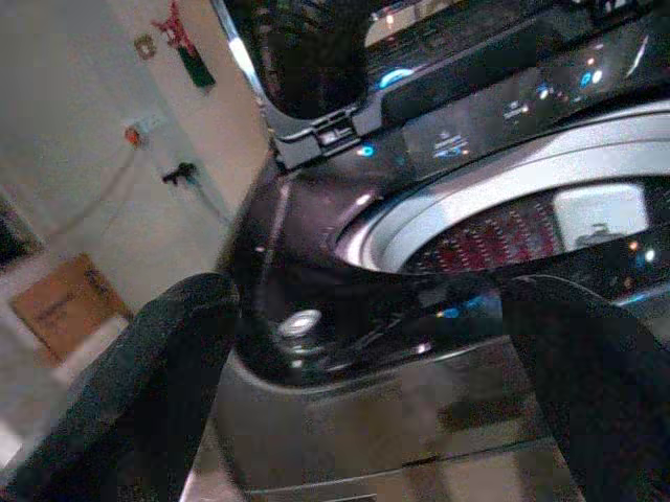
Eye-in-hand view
Q: Quick one: depth of the point at 410,106 in centimetres?
A: around 45.6 centimetres
Q: Quick one: depth of the point at 300,325 in centimetres?
A: around 21.6 centimetres
Q: Quick one: depth of the point at 625,173 in centimetres?
A: around 51.1 centimetres
Q: Quick one: depth of the point at 523,77 in centimetres?
A: around 44.9 centimetres
Q: Quick one: depth of the point at 123,351 in centimetres?
A: around 6.6 centimetres
Q: Quick one: depth of the point at 334,429 in centimetres?
A: around 18.6 centimetres
